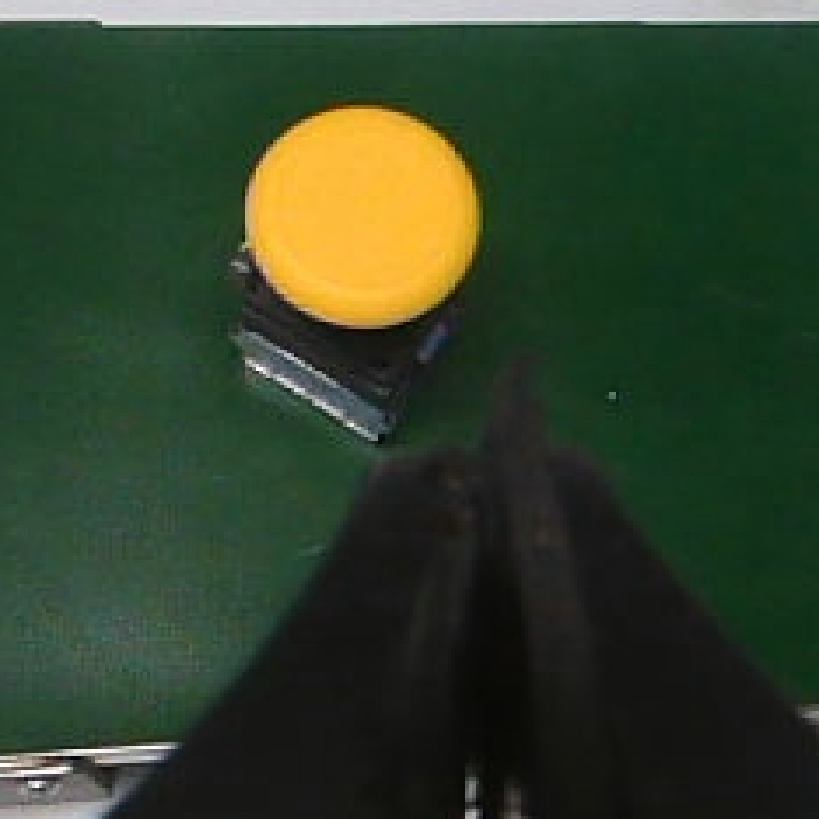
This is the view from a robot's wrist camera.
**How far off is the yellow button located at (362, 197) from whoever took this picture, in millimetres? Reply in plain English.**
Relative to the camera, the yellow button located at (362, 197) sits at a depth of 293 millimetres.

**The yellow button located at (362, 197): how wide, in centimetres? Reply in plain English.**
Side to side, the width of the yellow button located at (362, 197) is about 3.9 centimetres.

